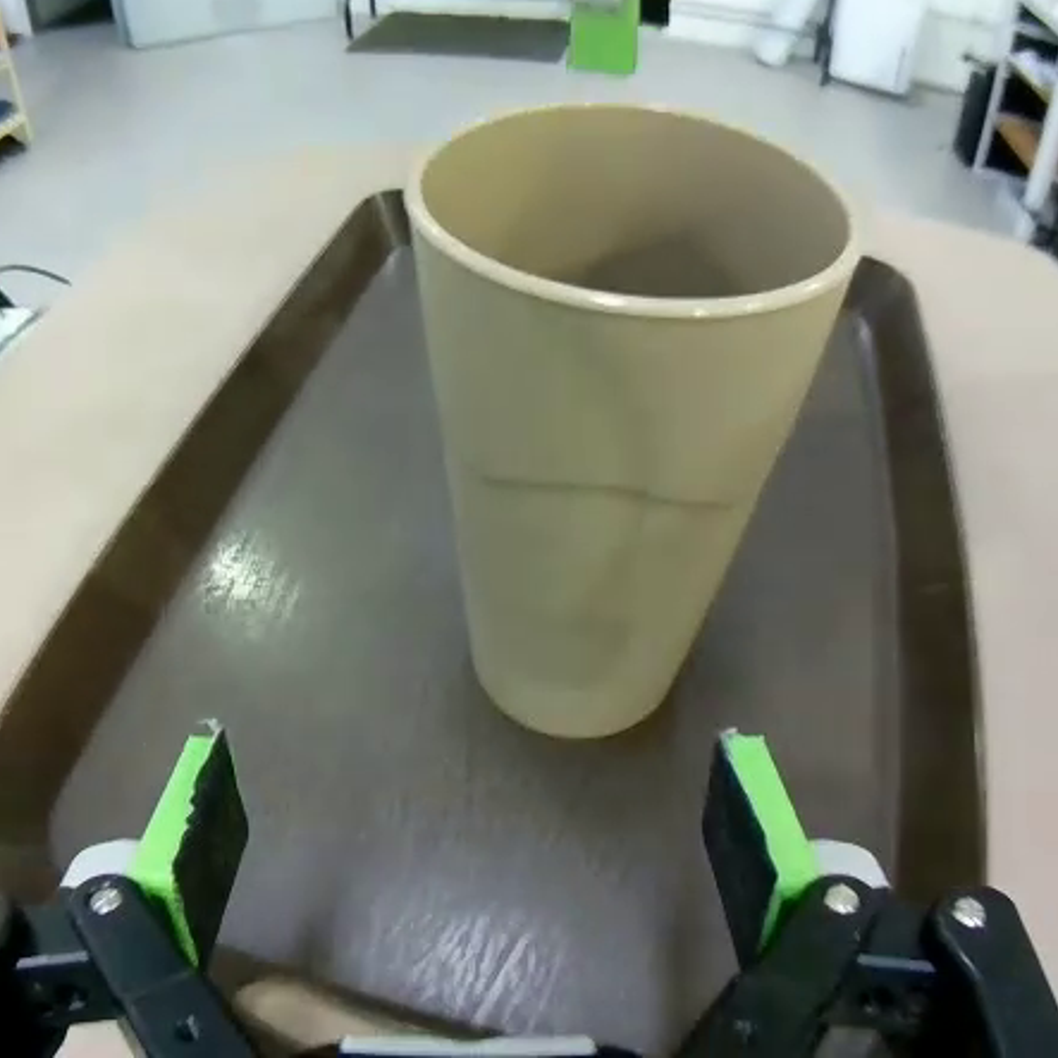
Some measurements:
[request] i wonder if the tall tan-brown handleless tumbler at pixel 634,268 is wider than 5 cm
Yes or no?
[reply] yes
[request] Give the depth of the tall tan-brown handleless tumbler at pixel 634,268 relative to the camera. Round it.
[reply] 20 cm
